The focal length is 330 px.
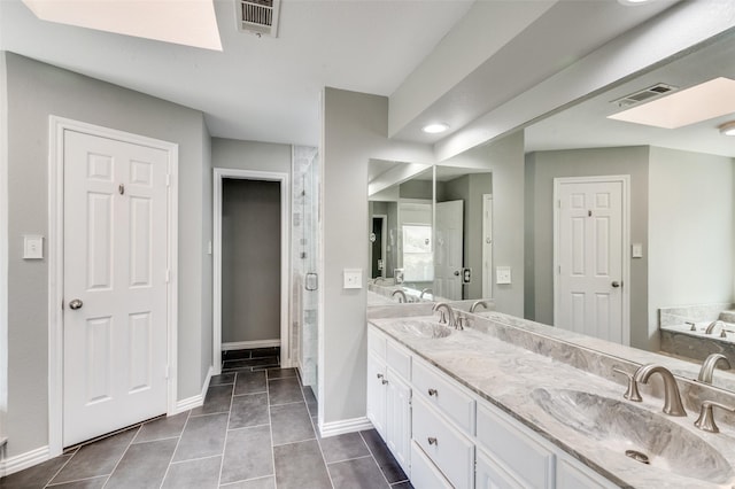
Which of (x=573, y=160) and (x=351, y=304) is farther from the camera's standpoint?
(x=351, y=304)

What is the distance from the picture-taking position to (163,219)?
2.60 meters

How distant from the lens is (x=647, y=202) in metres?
1.27

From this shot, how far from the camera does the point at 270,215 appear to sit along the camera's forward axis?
452 centimetres

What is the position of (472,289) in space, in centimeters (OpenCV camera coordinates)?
(71, 31, 222)

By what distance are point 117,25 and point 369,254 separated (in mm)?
1985

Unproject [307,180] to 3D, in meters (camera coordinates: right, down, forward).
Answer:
(-0.68, -0.72, 3.71)

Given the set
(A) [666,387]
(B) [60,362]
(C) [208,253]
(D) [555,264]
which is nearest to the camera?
(A) [666,387]

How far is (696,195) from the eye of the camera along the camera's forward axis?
114 centimetres

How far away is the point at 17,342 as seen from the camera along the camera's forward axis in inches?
78.0

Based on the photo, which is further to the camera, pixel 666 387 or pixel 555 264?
pixel 555 264

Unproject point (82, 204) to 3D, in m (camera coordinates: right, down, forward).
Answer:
(-1.94, -0.27, 2.23)

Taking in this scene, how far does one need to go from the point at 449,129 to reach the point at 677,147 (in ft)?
4.18

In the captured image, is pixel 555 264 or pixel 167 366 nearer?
pixel 555 264

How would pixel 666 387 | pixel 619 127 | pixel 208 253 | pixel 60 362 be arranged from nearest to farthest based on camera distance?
pixel 666 387 < pixel 619 127 < pixel 60 362 < pixel 208 253

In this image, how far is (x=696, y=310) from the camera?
3.76 feet

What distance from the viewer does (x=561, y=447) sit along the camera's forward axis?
2.85ft

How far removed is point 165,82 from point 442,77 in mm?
1914

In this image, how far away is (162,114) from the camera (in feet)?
8.54

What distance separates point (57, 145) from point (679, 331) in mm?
3386

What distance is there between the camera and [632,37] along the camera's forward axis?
118 centimetres

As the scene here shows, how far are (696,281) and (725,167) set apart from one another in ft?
1.30

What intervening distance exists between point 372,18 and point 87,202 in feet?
7.24
